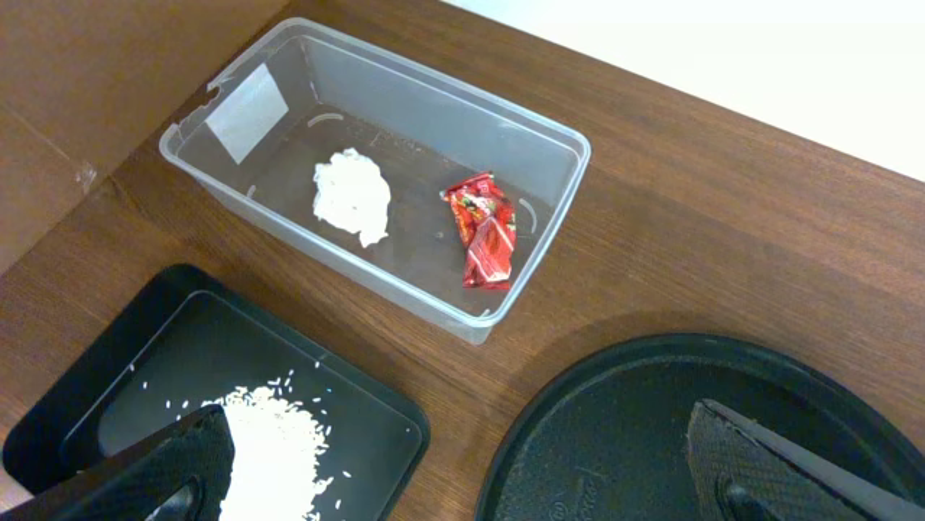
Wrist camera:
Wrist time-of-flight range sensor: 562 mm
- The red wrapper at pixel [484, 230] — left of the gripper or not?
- No.
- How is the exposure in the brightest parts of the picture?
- The brightest white areas are overexposed and show little detail.
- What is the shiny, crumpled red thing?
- It looks like a crumpled wrapper or small packet.
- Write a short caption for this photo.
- Containers on a wooden table
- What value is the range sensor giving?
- 562 mm
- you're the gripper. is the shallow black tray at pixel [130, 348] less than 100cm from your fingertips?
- Yes.
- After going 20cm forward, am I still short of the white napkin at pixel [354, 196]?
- Yes.
